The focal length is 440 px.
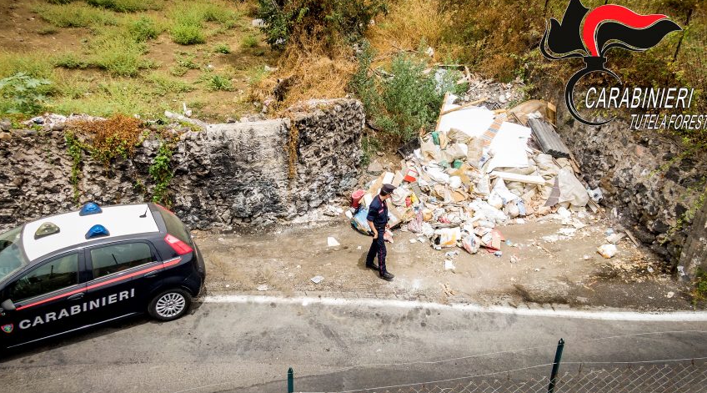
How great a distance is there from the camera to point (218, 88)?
10792 mm

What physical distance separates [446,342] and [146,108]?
7501 mm

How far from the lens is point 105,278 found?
5.89 metres

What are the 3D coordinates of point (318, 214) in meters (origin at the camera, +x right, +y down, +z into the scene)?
(-0.74, 0.40, 9.42)

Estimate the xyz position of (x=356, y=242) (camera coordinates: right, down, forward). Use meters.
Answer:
(0.06, 0.91, 8.63)

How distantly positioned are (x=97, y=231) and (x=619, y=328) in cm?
755

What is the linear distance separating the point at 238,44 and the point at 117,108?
5368 millimetres

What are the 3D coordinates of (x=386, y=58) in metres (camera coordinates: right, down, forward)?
(0.92, -3.83, 12.18)

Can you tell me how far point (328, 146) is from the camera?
9.16 m

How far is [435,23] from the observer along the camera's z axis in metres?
13.1

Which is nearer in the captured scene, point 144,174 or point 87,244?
point 87,244

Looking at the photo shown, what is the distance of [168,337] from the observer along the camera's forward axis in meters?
6.22

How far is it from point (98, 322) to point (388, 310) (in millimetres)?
4116

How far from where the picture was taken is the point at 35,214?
8075mm

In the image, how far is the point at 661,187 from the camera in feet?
26.0

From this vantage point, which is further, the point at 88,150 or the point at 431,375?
the point at 88,150

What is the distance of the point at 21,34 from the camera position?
1175 cm

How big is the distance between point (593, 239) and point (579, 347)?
311 centimetres

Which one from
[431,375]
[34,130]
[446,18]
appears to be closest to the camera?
[431,375]

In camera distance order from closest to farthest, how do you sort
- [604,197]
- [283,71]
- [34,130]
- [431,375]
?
[431,375], [34,130], [604,197], [283,71]

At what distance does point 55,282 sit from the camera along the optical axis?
18.6 ft

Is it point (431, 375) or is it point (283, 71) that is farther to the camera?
point (283, 71)

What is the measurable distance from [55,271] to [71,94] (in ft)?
17.6
